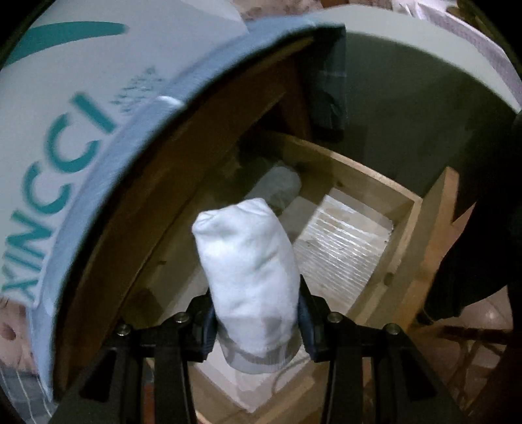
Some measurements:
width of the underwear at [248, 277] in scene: 4.4 cm.
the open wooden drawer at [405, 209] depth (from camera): 16.4 cm.
